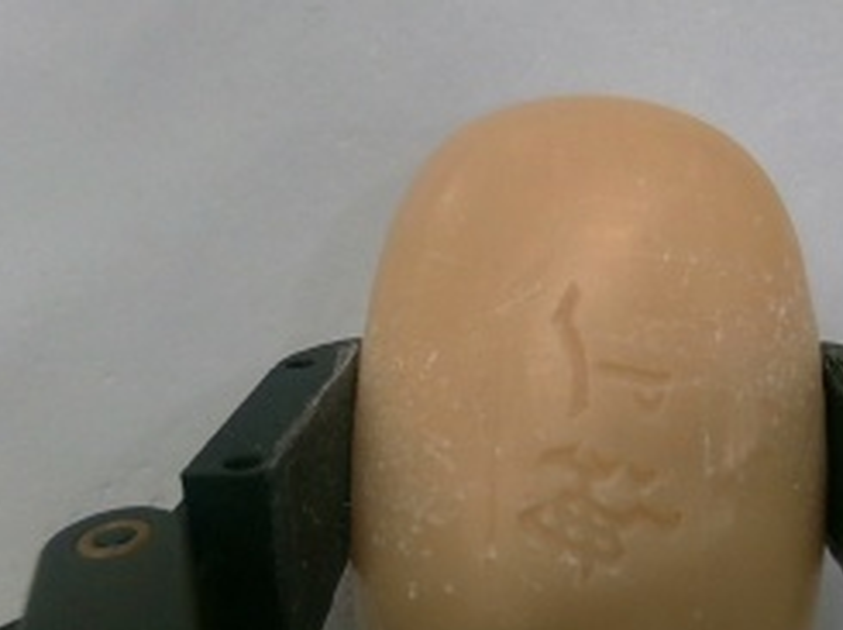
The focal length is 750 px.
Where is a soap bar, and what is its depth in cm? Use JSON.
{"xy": [590, 421], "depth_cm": 8.1}
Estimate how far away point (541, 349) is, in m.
0.08
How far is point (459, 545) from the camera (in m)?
0.08
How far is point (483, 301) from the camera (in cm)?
8.7
